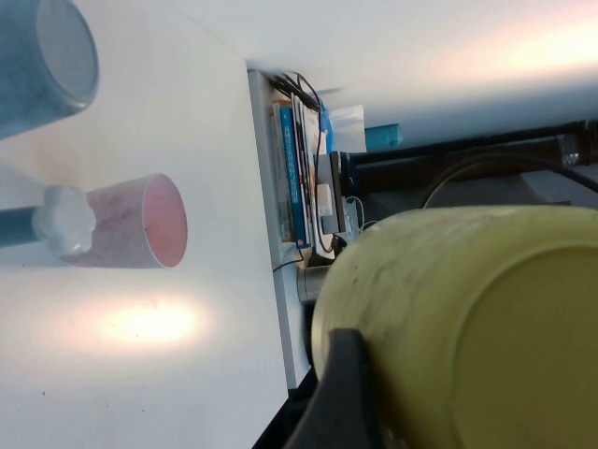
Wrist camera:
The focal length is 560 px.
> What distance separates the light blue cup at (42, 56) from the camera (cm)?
About 25.7 centimetres
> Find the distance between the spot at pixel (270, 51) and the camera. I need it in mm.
About 1152 millimetres
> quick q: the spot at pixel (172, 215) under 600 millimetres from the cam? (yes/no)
Yes
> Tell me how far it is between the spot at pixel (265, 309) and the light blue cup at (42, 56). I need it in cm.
About 81.1 centimetres
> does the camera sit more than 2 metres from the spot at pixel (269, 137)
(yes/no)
No
